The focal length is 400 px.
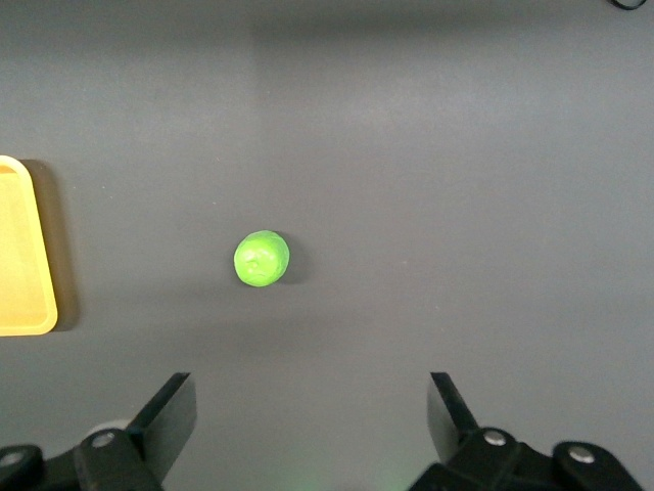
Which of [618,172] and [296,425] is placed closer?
[618,172]

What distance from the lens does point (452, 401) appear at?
125 millimetres

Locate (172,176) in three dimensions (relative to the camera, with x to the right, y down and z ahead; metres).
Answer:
(-0.227, -0.102, 0.568)

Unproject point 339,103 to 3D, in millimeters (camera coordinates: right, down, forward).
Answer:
(14, -197, 544)

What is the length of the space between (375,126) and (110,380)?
574 mm

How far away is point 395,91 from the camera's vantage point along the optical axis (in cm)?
54.0

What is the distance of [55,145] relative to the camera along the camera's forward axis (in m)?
0.562

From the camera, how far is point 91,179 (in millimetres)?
571

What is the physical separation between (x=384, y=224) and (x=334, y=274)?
4.14 inches

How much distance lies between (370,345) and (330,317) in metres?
0.077

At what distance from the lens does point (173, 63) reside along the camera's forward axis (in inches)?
21.16

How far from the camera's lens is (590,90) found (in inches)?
21.06

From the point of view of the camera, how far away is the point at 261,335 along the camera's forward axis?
61.6cm

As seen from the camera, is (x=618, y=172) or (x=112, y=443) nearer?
(x=112, y=443)

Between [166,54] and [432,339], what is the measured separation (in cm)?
56.2

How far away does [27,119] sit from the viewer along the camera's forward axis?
1.823ft

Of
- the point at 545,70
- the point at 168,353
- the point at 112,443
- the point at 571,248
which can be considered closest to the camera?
the point at 112,443

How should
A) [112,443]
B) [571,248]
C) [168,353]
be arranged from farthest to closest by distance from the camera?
[168,353] → [571,248] → [112,443]

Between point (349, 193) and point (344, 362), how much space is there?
26.4cm

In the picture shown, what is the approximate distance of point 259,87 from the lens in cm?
54.2

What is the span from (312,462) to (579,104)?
68.2 cm

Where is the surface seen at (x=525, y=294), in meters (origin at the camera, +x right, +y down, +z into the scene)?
(0.296, 0.071, 0.595)

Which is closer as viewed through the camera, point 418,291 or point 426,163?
point 426,163
